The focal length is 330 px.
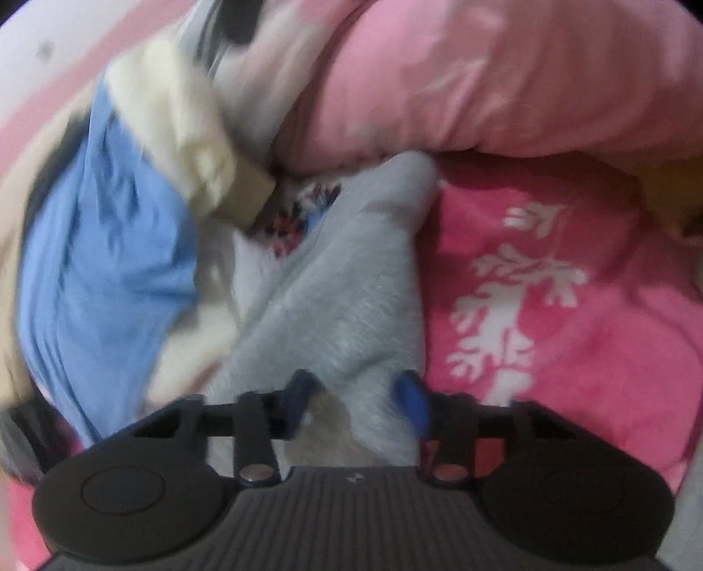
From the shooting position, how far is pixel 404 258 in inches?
6.36

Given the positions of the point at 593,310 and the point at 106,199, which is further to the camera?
the point at 106,199

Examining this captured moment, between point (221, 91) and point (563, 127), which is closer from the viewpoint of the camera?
point (563, 127)

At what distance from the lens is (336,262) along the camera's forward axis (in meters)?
0.16

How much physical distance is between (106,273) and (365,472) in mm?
242

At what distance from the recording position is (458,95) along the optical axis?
0.579 ft

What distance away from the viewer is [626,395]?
0.11m

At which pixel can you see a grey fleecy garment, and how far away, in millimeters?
(343,299), 155 millimeters

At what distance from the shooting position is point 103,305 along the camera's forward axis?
0.20 meters

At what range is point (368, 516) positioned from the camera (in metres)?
0.05

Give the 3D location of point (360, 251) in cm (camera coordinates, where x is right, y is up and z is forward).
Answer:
(0.4, 2.4, 16.2)

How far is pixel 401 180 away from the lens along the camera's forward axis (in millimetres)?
196

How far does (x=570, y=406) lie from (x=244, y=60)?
12.59 inches

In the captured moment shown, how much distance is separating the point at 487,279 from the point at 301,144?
21.6cm

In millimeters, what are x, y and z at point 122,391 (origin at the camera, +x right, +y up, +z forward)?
(-175, -70, 201)

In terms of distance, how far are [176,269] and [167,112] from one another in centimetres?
13.0

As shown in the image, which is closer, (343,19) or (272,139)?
(343,19)

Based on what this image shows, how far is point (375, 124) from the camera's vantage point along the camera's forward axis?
0.763ft
